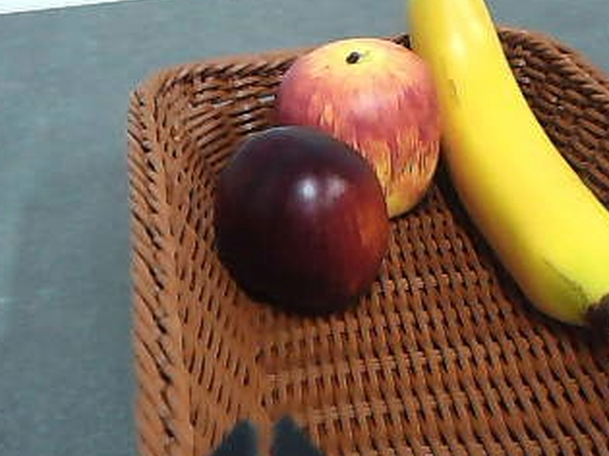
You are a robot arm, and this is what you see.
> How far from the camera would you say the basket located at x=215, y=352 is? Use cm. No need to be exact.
Somewhere near 27 cm.
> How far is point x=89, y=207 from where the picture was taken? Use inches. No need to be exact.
Approximately 16 in.
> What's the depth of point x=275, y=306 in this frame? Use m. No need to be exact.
It's about 0.33 m away.
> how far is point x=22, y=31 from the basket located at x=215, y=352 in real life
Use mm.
I get 455 mm.
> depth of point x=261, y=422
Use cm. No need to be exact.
It's about 28 cm away.
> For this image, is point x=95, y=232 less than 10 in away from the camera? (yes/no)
No.
